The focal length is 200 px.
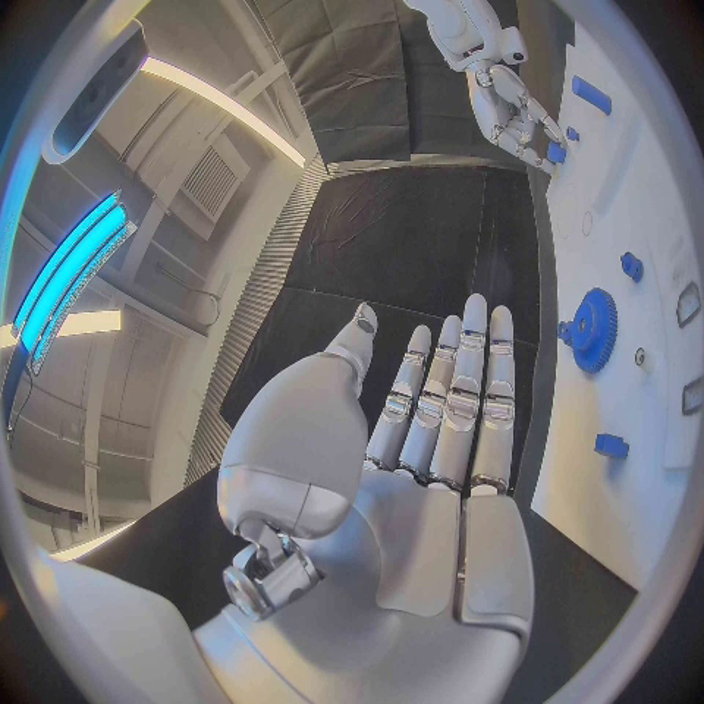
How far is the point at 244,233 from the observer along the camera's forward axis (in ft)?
5.335

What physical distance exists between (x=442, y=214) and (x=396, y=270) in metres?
0.323

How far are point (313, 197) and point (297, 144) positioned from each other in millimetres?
1273

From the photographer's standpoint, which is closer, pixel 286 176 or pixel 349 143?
pixel 349 143

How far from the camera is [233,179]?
1.584m

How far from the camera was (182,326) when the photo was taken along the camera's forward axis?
137.3cm

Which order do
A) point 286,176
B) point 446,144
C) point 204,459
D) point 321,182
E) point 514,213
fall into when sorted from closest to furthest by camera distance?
point 514,213
point 446,144
point 204,459
point 321,182
point 286,176

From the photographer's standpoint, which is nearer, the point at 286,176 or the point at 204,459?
the point at 204,459

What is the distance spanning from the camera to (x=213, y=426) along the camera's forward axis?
112.2 centimetres

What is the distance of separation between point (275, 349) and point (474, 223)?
1.091 m

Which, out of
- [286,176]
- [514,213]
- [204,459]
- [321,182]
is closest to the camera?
[514,213]

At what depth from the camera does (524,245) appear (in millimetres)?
584

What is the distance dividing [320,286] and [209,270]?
1455mm

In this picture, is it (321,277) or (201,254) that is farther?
(201,254)

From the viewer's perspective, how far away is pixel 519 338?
21.17 inches

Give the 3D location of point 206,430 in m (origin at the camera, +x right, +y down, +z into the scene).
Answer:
(-1.065, 0.437, 1.152)

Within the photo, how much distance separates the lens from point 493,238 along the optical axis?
2.146 feet

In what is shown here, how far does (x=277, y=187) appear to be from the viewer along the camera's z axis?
5.676 feet

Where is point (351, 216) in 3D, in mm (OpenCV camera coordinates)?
(-25, -644, 1065)

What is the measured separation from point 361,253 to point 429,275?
36.2cm

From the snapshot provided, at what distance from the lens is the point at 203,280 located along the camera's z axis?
1.608 m

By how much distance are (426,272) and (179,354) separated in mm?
2070

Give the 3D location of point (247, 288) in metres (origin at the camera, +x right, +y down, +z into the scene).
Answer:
(-0.849, -0.413, 1.402)
